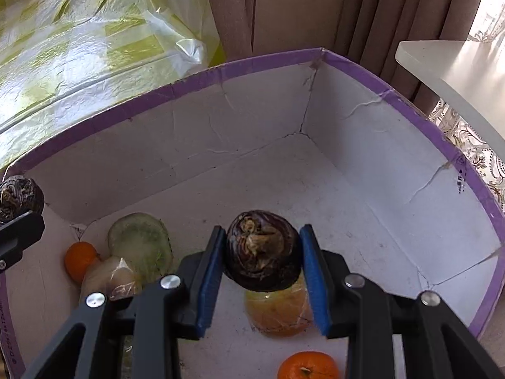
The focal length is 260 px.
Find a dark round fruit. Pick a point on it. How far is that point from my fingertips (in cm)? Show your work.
Where the fingertips would meet: at (266, 241), depth ≈ 12.9 cm
Dark round fruit: at (263, 256), depth ≈ 10.2 cm
Forward = object depth - fingertip depth = 10.2 - 12.9 = -2.7 cm
Right of the fingertips ≈ -0.1 cm
Down from the fingertips ≈ -0.1 cm
Distance = √(forward² + right² + down²) = √((-2.7)² + (-0.1)² + (-0.1)²) = 2.7 cm
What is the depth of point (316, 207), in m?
0.25
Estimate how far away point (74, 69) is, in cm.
19.8
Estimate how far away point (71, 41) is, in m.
0.24
